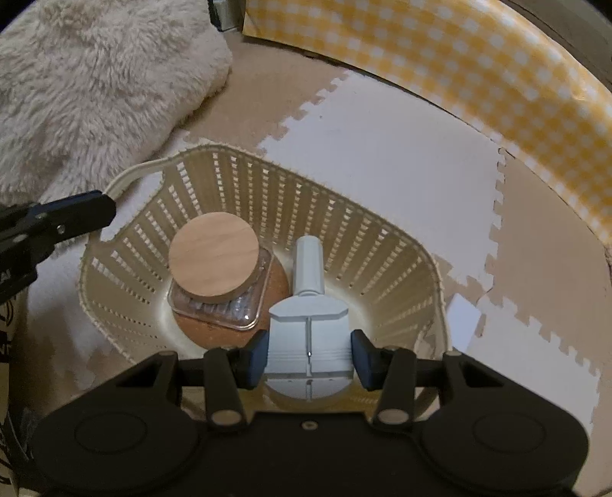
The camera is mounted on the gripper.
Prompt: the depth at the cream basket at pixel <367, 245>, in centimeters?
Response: 18.1

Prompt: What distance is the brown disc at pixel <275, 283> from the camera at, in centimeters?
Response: 22.1

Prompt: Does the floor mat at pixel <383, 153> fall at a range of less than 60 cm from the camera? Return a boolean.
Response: True

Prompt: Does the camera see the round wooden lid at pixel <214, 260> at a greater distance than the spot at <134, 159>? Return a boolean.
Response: False

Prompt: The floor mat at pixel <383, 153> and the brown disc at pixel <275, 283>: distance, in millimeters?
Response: 210

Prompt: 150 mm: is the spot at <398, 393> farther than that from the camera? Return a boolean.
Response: False

